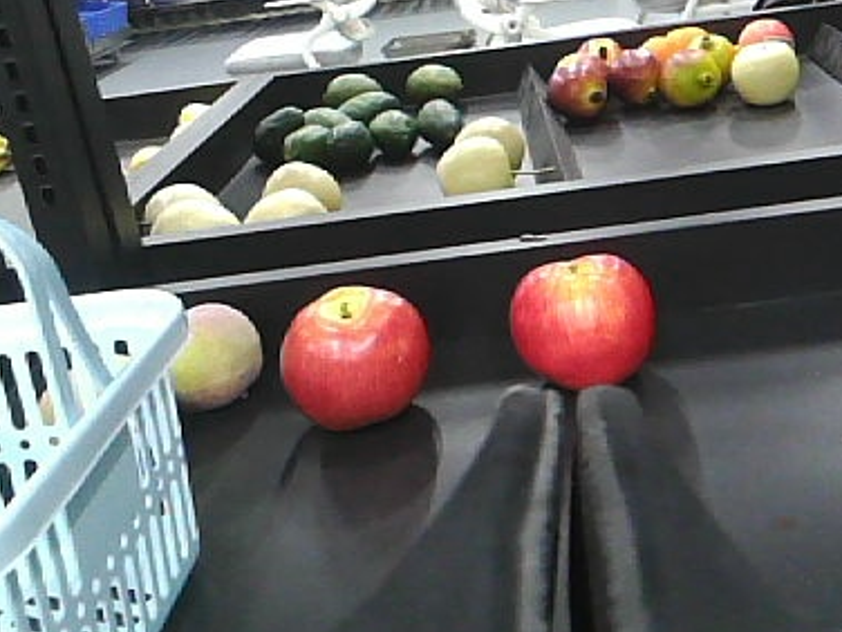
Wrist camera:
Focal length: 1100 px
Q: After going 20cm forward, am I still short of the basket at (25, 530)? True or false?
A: True
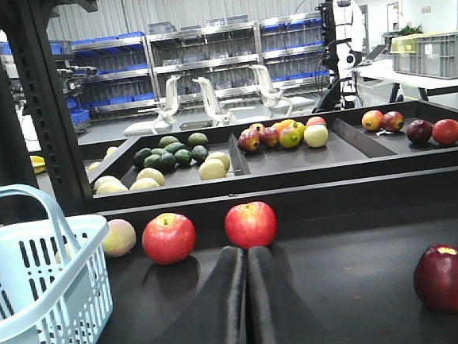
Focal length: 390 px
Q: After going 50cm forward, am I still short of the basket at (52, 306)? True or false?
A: False
